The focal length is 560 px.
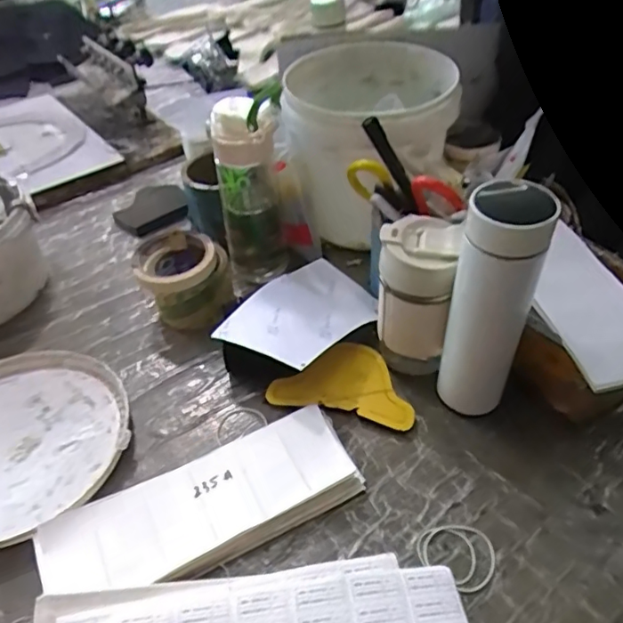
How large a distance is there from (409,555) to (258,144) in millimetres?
415

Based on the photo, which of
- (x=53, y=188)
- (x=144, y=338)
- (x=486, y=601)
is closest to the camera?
(x=486, y=601)

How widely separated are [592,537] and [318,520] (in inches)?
8.88

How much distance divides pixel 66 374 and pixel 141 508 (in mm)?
202

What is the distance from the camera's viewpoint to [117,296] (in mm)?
700

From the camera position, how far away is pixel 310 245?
28.08 inches

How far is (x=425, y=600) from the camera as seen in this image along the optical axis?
0.42 metres

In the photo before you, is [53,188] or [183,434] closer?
[183,434]

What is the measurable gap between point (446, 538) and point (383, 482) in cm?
7.0

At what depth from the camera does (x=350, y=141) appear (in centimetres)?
62.2

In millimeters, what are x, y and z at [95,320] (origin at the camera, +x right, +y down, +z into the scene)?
(-259, 11, 669)

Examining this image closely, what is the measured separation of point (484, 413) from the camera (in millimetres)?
544

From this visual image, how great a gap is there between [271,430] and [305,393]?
0.209 feet

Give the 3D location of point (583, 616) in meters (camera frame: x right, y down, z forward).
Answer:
(0.203, 0.227, 0.416)

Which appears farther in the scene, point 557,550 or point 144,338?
point 144,338

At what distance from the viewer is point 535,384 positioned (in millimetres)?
553

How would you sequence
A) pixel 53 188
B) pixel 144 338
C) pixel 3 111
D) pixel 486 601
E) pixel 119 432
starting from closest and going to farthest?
pixel 486 601
pixel 119 432
pixel 144 338
pixel 53 188
pixel 3 111

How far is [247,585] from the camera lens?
42.2cm

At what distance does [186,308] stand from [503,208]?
14.55 inches

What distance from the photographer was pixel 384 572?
1.423 feet

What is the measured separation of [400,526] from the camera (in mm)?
473

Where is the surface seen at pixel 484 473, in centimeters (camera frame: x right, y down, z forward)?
(15.6, 14.6, 50.4)

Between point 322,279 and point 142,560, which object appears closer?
point 142,560
